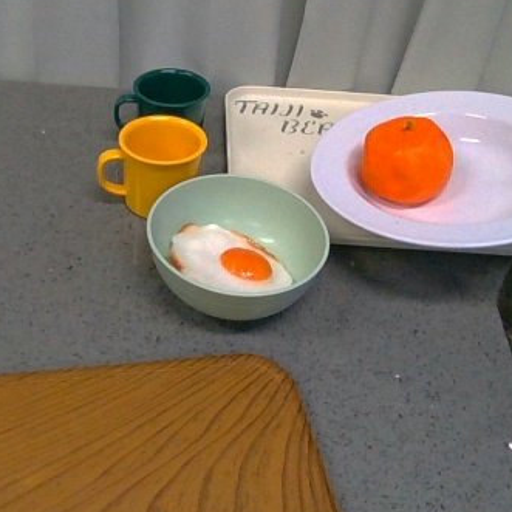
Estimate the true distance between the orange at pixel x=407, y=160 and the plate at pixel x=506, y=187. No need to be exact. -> approx 8 centimetres
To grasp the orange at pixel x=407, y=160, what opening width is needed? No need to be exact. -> Just about 7 centimetres.
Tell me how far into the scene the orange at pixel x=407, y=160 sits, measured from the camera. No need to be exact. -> I'd estimate 46 centimetres.
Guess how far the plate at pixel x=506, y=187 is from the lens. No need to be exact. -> Maybe 47 centimetres.
